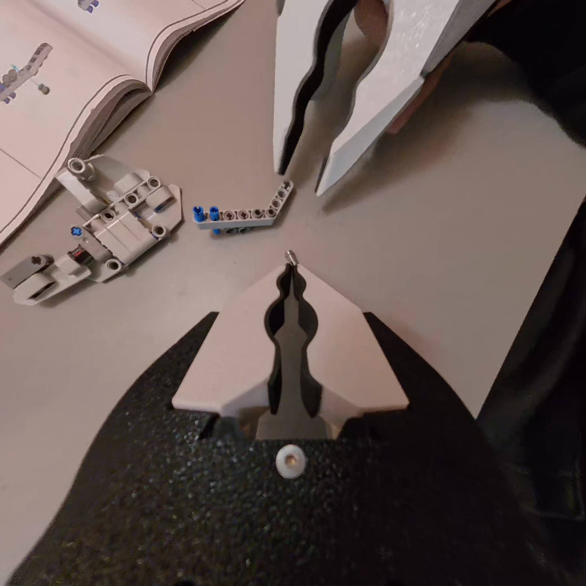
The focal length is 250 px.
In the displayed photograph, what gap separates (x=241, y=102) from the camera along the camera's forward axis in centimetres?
17.0

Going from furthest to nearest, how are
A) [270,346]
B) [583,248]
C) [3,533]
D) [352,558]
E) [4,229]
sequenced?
[583,248] → [4,229] → [3,533] → [270,346] → [352,558]

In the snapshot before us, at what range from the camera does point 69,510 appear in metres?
0.05

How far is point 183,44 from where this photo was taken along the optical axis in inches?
6.90

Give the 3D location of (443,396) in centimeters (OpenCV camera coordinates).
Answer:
(4.1, 2.8, 6.7)

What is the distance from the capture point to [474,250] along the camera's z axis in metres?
0.16

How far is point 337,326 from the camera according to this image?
0.297 feet

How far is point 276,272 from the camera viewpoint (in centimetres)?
12.3

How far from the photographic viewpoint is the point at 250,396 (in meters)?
0.07

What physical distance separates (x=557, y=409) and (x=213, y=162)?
25.7 cm

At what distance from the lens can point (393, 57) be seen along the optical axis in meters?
0.10

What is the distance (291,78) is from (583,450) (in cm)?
23.9

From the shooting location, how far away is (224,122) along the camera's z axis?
0.17 metres

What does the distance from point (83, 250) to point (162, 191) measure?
5.4 cm

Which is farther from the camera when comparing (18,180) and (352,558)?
(18,180)

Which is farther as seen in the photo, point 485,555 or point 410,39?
point 410,39

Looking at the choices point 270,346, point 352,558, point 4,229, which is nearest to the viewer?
point 352,558

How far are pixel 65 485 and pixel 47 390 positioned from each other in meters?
0.05

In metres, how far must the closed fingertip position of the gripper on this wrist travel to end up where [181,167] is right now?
0.10

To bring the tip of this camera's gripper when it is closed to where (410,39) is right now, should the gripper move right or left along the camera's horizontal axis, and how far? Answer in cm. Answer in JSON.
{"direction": "right", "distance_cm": 4.7}

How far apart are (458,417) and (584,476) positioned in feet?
0.45

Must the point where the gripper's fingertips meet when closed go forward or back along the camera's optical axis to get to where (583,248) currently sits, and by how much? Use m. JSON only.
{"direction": "forward", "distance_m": 0.020}

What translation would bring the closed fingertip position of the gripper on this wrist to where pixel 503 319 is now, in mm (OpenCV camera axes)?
(133, 31, 3)

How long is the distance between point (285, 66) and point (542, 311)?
0.21 m

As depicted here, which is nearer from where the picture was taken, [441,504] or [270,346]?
[441,504]

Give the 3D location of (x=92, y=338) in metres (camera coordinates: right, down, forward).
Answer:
(-0.116, 0.027, 0.142)

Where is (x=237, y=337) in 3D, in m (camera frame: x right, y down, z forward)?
(-0.019, 0.015, 0.085)
